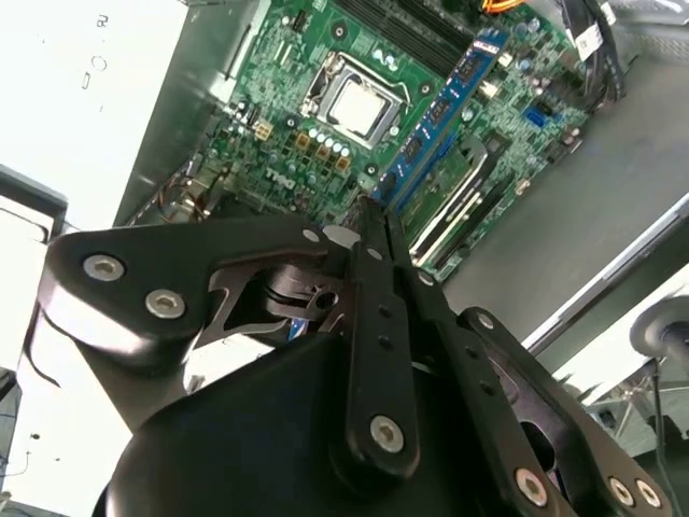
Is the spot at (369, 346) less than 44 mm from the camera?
Nope
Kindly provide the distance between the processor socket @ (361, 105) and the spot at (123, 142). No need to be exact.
Just about 178 mm.
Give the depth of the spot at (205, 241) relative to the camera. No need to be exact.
Close to 94 mm.
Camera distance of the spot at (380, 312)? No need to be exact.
About 97 mm.
